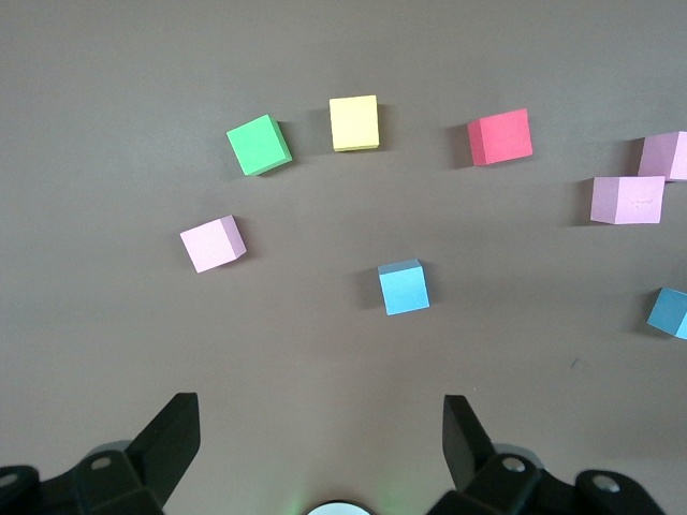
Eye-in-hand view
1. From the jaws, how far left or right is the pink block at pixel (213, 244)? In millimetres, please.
In the left-right direction, the pink block at pixel (213, 244) is displaced from the claw by 174 mm to the left.
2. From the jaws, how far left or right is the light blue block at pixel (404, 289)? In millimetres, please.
In the left-right direction, the light blue block at pixel (404, 289) is displaced from the claw by 89 mm to the right.
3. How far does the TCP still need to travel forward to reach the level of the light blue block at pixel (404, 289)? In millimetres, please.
The approach depth from the fingertips to the light blue block at pixel (404, 289) is about 415 mm.
